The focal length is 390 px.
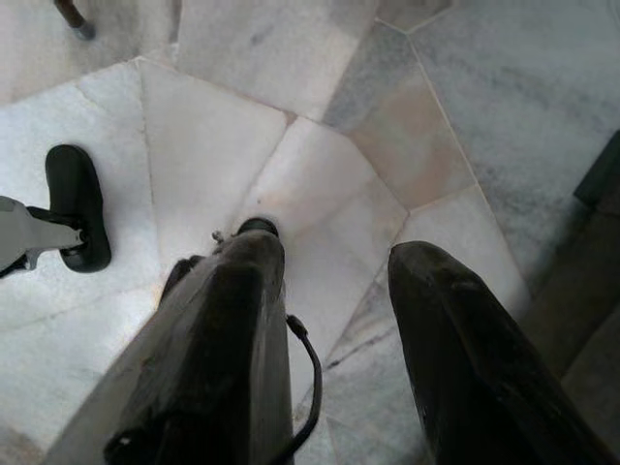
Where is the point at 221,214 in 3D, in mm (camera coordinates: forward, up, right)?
(625, 23, -137)

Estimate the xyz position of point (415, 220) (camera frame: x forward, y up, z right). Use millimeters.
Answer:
(642, 14, 178)

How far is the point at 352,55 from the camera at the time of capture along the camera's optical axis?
591mm

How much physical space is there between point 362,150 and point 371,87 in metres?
0.097

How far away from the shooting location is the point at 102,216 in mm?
616

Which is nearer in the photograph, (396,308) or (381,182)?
(396,308)

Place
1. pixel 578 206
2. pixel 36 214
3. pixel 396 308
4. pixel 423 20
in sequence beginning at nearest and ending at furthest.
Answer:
pixel 396 308
pixel 36 214
pixel 423 20
pixel 578 206

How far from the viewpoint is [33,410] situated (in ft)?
2.181

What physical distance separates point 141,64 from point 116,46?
0.141 ft

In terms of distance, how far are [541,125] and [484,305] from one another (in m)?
0.676

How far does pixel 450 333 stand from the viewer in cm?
6.4

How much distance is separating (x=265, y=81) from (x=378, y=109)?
18.0 centimetres

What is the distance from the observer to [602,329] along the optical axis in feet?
1.438

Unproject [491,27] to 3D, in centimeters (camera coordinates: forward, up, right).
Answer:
(58.7, 30.8, 28.2)

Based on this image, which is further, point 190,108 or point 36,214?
point 190,108

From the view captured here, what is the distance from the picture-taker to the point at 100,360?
652 millimetres

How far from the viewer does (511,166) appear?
63.2 cm

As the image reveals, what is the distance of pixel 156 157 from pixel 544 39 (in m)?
0.630

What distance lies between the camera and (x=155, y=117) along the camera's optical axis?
1.967 ft

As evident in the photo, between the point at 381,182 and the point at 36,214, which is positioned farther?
the point at 381,182

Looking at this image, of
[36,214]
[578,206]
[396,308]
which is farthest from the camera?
[578,206]

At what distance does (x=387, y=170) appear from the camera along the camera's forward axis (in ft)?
2.063

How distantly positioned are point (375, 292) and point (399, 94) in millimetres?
322
